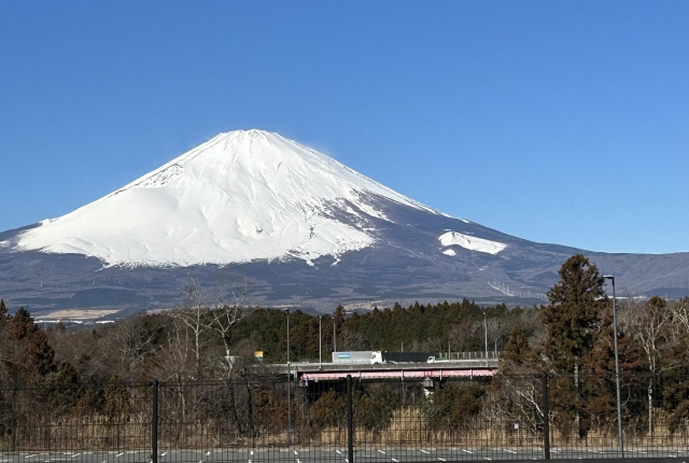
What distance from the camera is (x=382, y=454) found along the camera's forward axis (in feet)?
73.3

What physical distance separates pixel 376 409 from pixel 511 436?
257 centimetres

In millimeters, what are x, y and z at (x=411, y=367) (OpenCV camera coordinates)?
(4482, 9072, 74625)

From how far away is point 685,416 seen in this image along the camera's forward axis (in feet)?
72.9

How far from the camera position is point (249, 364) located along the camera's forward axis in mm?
56438

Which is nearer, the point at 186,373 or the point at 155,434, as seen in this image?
the point at 155,434

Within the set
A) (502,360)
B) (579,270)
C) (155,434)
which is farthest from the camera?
(502,360)

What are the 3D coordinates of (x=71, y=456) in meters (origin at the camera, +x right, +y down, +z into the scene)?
(-5.09, 4.18, 20.88)

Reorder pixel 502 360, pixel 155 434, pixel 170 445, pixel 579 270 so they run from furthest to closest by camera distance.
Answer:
pixel 502 360 → pixel 579 270 → pixel 170 445 → pixel 155 434

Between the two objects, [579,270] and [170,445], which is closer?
[170,445]

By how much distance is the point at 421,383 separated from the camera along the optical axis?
2111cm

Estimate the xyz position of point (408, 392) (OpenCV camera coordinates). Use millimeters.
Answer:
(1353, 3399, 23656)

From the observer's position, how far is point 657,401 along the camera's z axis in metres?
23.1

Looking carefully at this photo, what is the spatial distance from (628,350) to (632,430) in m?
14.7

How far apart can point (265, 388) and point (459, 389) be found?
649cm

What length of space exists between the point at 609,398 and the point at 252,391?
31.8 ft

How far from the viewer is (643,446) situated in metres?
21.5

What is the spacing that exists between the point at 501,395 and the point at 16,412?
10845 millimetres

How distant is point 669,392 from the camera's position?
2339 cm

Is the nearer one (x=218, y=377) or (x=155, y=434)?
(x=155, y=434)

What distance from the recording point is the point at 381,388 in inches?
841

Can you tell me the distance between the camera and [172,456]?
2259cm

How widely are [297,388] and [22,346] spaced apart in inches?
1377
